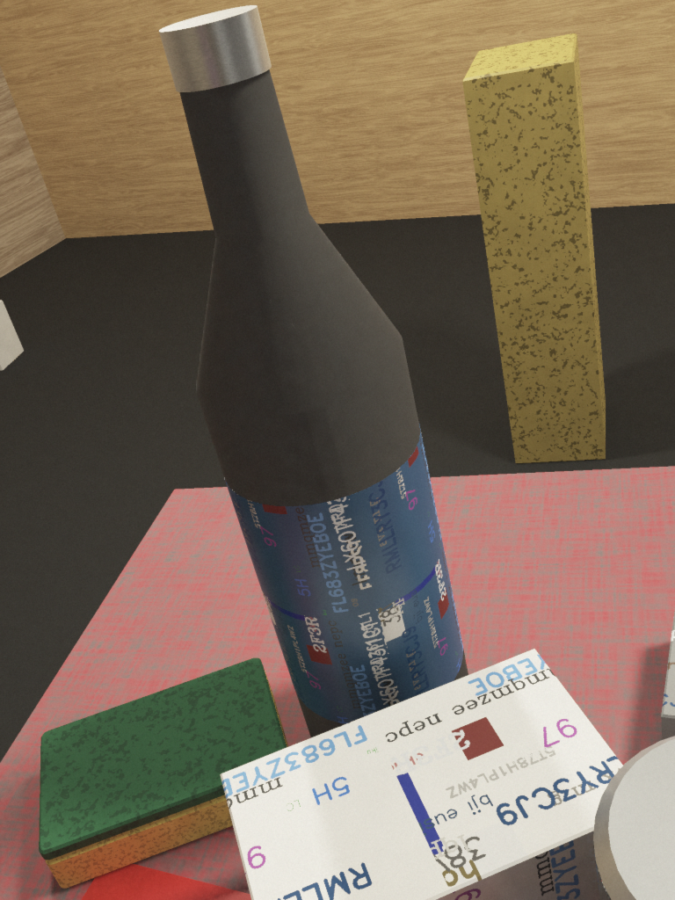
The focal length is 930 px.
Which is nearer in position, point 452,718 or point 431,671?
point 452,718

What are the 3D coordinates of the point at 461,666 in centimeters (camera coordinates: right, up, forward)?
(5.3, -9.2, 39.5)

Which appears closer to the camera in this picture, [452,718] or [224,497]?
[452,718]

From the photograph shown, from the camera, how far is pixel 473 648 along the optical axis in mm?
456

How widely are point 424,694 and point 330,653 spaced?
0.039m

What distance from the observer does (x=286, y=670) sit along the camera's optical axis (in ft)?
1.547

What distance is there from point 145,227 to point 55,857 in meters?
4.134

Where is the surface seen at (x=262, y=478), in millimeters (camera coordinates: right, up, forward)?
(-26, -10, 320)

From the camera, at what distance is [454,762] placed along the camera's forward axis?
0.321 metres

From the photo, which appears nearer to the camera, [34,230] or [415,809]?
[415,809]

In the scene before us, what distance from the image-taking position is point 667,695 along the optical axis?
37.0 cm

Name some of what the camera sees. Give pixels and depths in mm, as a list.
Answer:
- sponge [150,771]: 399 mm

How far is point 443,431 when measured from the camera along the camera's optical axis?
88.53 inches

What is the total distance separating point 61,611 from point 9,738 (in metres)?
0.341

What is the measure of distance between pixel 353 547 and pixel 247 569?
23.0 cm

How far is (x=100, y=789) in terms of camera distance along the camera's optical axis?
0.397 meters

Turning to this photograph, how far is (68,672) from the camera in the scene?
0.506 metres

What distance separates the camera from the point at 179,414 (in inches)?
103.75
